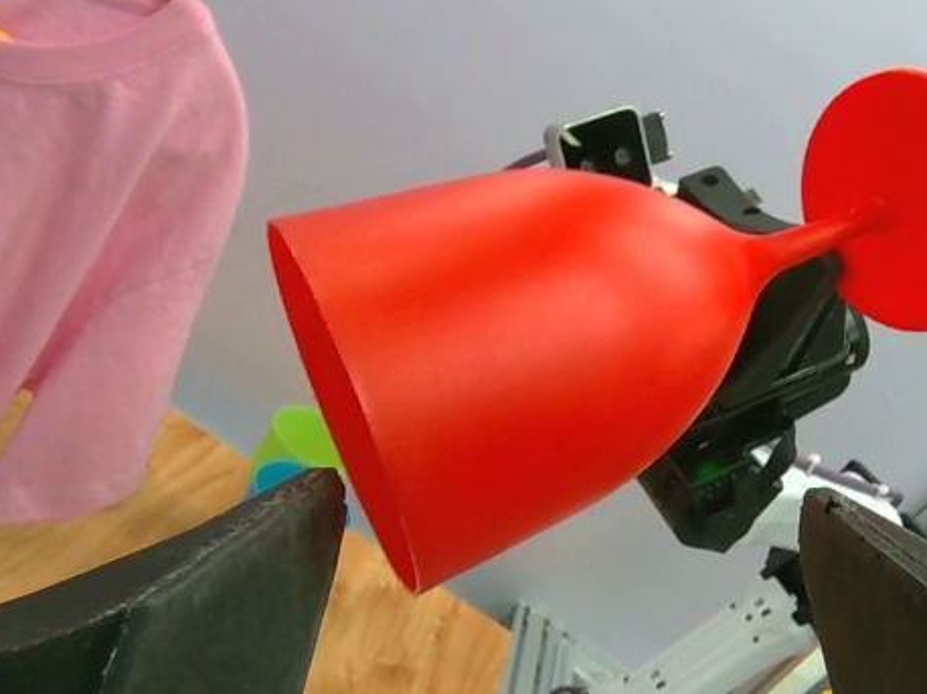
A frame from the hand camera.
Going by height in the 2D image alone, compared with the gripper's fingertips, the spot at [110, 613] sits lower.
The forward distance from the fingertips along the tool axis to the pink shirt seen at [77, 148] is 26.9cm.
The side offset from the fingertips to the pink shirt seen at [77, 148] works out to 25.9cm to the left.
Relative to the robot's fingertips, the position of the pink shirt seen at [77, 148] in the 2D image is higher.
